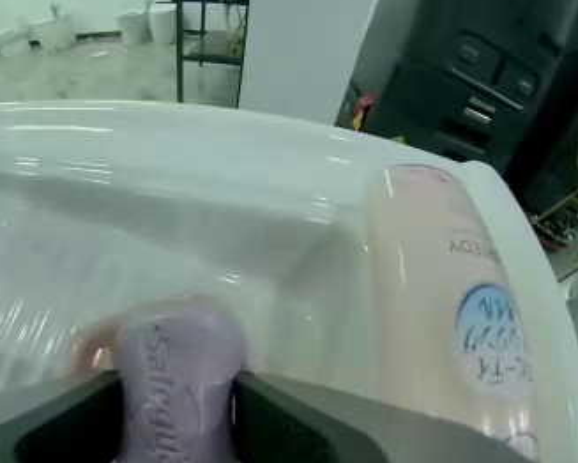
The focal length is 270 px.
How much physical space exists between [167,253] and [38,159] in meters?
0.14

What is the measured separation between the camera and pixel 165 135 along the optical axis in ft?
0.56

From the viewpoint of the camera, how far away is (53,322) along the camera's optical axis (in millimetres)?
108

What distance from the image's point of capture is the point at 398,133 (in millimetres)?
905

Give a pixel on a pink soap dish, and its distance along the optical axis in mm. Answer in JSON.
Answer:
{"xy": [78, 349], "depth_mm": 106}

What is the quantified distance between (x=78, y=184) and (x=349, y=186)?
0.624 feet

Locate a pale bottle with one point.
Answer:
[486, 315]

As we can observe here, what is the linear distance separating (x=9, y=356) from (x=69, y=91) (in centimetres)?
273.7

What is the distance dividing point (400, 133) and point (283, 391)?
0.98 metres

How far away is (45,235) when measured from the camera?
0.13m

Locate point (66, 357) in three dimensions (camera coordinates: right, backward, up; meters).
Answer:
(-0.118, -0.102, -0.073)

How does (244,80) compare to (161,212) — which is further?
(244,80)

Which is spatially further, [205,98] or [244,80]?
[205,98]

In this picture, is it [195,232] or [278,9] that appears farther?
[278,9]

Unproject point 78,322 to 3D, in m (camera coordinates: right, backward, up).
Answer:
(-0.118, -0.115, -0.054)

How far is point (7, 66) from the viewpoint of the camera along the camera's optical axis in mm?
1989

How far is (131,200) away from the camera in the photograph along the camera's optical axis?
15.6cm

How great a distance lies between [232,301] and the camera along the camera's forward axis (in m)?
0.16

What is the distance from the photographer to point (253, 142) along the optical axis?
0.18 m
